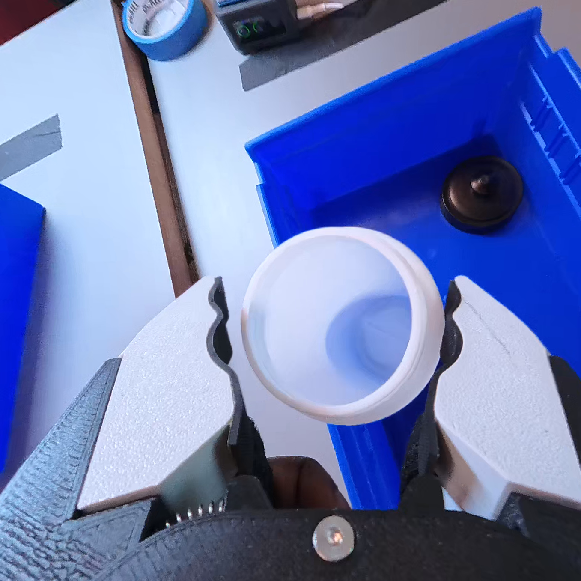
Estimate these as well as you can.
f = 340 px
Question: how far away is the black lid located at (481,194) from the camera in this shot
Answer: That's 26.4 centimetres.

Question: i need the depth for the pale tabletop located at (96,228)
Answer: 38.4 centimetres from the camera.

Question: how about the spot at pixel (164,316), is it farther than 25 centimetres from the camera
Write 1 for yes and 0 for no.
Answer: 0

Question: How far is the white bottle located at (342,324) from me, looking through this camera?
Answer: 13.0 centimetres.

Question: How much farther away does the spot at pixel (214,99) sit than the spot at pixel (277,394)?
Answer: About 29.5 centimetres further away.

Question: Camera-to-spot at pixel (267,339) range?
Answer: The depth is 12.5 centimetres.

Question: Report the depth value at the spot at pixel (169,205).
Answer: The depth is 38.5 centimetres.

Question: Distance from the white bottle located at (342,324) to the spot at pixel (267,339)?
Answer: About 2.9 centimetres.

